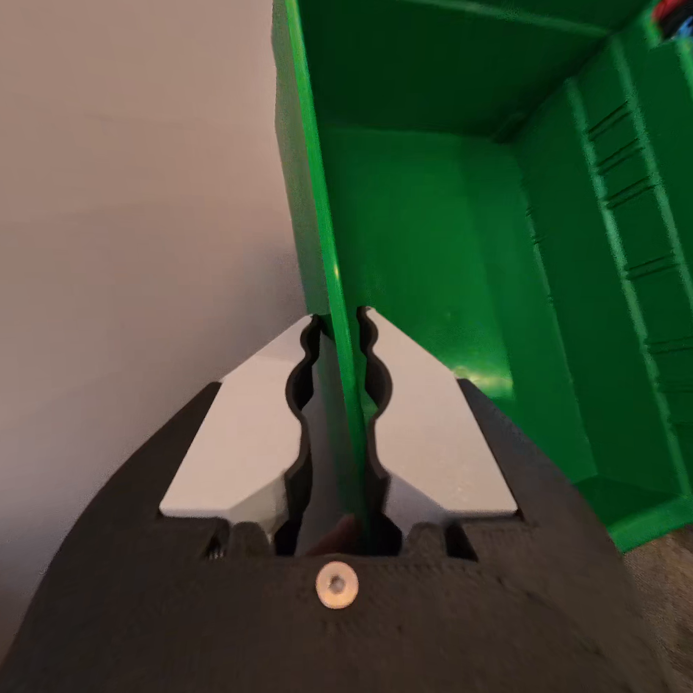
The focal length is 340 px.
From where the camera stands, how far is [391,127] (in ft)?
0.750

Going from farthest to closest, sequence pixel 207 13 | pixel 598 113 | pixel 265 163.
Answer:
1. pixel 207 13
2. pixel 265 163
3. pixel 598 113

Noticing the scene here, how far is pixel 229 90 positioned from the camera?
0.280 metres

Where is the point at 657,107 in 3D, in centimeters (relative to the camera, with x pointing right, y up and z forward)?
(17.0, 13.1, 19.1)

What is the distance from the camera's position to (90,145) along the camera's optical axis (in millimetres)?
218

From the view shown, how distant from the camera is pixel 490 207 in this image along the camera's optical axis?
0.801 feet

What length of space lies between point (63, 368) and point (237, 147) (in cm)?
19.8

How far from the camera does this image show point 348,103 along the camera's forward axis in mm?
206

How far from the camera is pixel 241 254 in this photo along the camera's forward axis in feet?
0.763

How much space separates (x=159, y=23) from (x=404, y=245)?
0.281 meters

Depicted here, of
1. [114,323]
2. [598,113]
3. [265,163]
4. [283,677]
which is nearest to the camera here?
[283,677]

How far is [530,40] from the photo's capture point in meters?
0.195

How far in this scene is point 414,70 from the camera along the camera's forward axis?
198 mm

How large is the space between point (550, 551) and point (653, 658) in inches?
0.59

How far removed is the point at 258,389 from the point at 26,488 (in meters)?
0.146

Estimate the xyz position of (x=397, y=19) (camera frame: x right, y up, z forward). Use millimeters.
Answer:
(25, 163, 171)

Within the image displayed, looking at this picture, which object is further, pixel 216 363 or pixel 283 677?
pixel 216 363

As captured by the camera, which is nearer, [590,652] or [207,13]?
[590,652]

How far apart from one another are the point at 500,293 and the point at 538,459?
18.3 centimetres

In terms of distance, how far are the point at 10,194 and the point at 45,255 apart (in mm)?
43

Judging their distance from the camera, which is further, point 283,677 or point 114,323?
point 114,323

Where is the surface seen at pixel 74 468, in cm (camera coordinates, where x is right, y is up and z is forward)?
(-13.1, -5.8, 16.0)

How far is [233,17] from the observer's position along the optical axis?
0.312 m
